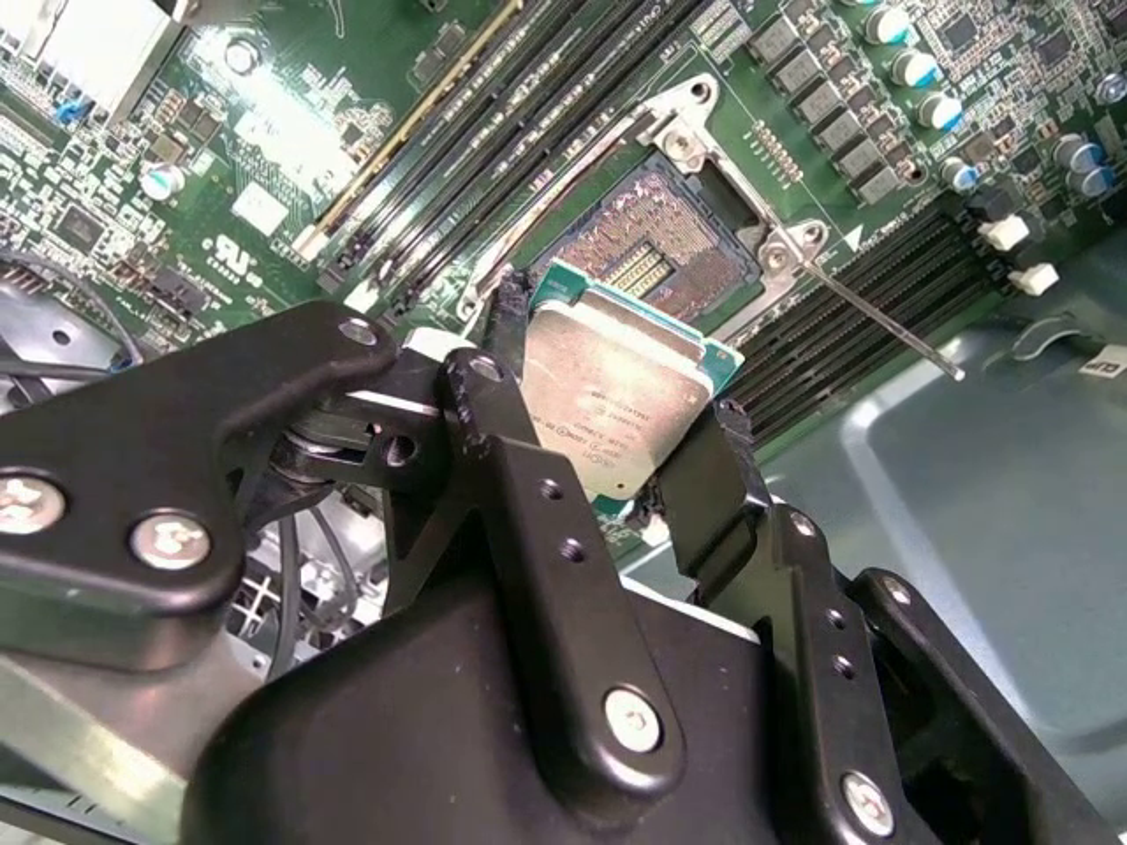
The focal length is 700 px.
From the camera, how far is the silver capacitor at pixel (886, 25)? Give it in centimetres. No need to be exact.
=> 17 cm.
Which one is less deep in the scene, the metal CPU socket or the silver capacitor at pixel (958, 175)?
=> The metal CPU socket.
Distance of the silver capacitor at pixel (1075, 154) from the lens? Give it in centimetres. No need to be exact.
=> 19 cm.
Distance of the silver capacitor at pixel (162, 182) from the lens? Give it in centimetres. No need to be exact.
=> 20 cm.
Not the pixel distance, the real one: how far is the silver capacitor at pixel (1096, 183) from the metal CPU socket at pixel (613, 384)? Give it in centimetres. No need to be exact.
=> 16 cm.
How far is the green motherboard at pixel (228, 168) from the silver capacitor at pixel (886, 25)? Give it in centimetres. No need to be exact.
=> 18 cm.
